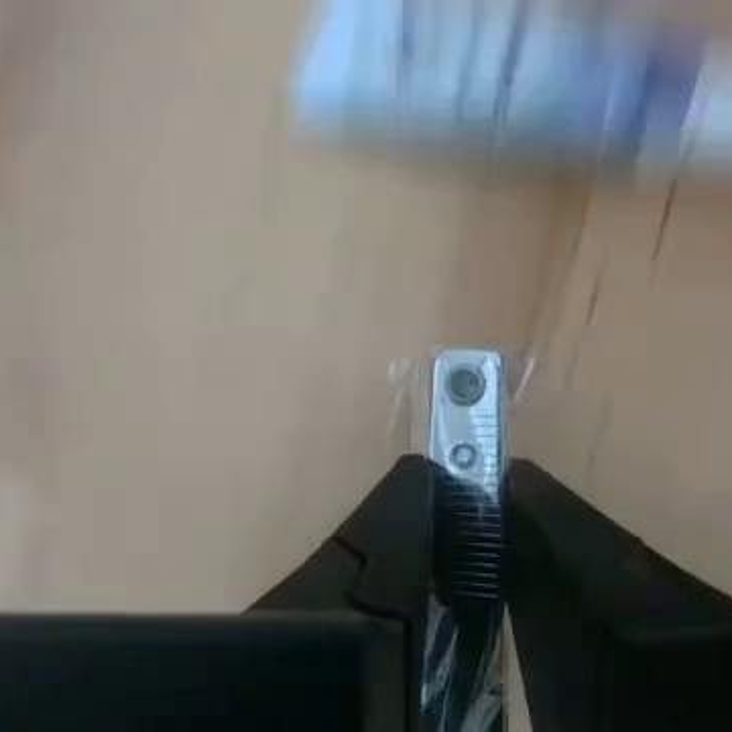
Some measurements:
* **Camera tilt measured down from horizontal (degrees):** 80
